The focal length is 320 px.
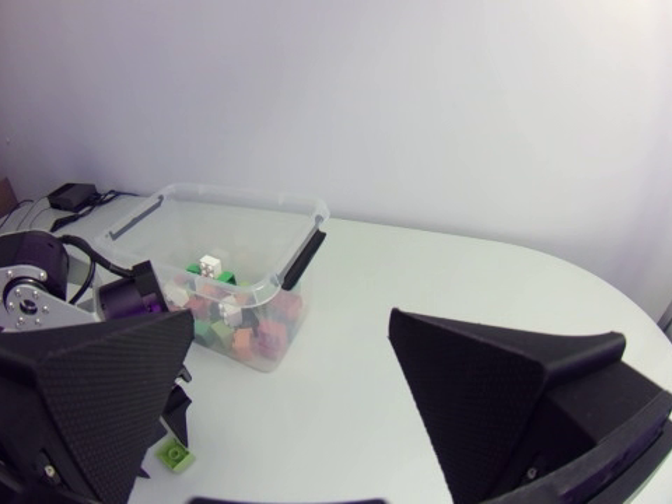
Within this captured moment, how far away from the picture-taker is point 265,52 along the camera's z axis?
1.749 feet

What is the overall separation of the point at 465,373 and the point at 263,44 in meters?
0.654

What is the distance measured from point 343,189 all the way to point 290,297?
0.360 meters

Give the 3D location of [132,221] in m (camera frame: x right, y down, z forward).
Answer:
(-0.303, -0.043, 0.405)

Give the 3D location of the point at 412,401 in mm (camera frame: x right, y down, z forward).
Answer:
(99, 184, 358)

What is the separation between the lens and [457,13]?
40.4 cm

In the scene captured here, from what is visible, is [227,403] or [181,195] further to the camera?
[181,195]

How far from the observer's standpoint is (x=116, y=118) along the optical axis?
714 millimetres

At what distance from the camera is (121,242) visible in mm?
387

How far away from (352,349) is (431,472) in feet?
0.670

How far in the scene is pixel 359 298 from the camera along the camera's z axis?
50.8 centimetres

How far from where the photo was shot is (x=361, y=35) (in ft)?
1.558

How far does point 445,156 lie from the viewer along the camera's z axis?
0.574 m

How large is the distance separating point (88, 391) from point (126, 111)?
94.3 cm

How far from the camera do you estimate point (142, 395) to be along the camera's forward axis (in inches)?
2.41

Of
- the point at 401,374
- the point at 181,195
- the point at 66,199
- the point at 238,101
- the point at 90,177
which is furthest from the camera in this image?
the point at 90,177

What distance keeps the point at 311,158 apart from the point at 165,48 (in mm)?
452

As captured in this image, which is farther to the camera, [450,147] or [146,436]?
[450,147]

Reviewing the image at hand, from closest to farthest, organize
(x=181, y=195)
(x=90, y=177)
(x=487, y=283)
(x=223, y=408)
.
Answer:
(x=223, y=408), (x=181, y=195), (x=487, y=283), (x=90, y=177)

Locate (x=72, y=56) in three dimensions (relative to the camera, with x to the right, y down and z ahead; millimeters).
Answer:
(-822, -626, 604)

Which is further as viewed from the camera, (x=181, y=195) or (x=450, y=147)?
(x=450, y=147)

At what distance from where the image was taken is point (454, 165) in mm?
581

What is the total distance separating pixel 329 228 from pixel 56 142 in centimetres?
117.3
